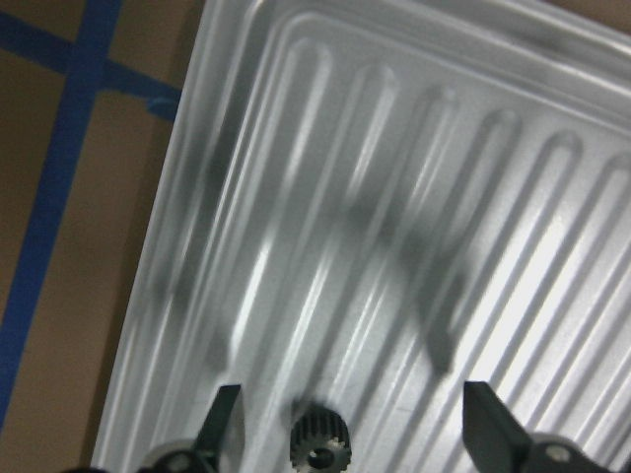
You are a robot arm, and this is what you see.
[request] The ribbed metal tray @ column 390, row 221 within 0.1 m of the fingers' ends? Answer yes or no.
[reply] Yes
